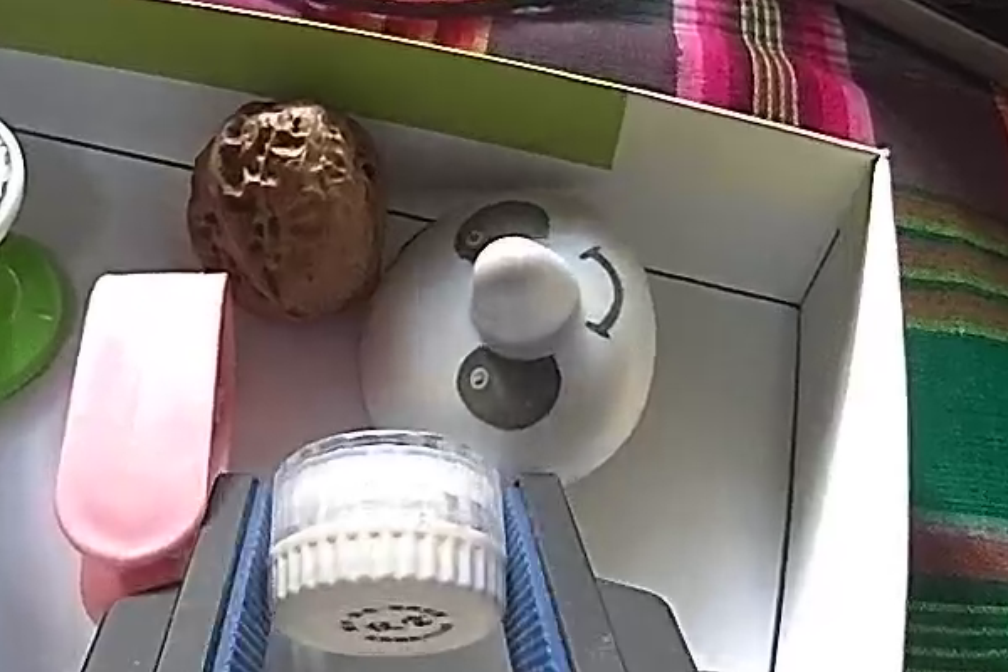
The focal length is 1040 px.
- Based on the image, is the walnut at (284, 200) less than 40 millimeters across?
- Yes
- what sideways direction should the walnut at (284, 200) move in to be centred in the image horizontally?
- Right
